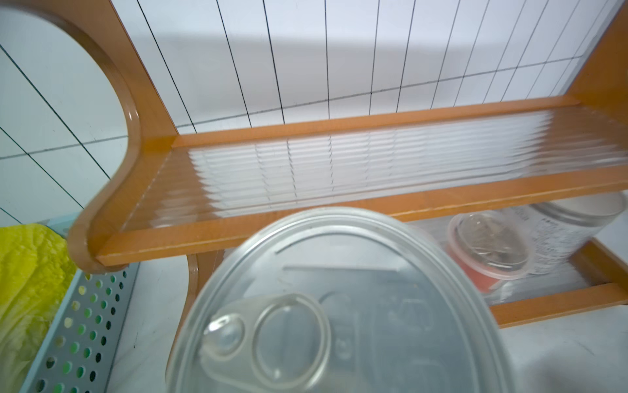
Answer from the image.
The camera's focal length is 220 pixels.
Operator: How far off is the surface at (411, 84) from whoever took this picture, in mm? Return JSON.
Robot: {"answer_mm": 386}
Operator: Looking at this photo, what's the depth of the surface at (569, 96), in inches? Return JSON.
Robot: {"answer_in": 9.4}
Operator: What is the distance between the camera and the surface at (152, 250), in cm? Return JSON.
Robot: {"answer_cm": 13.2}
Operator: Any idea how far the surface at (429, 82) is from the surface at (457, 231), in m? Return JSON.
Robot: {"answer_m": 0.283}
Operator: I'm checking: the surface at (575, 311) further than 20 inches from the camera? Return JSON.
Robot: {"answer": false}
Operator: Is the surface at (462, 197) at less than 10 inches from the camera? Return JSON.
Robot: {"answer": true}
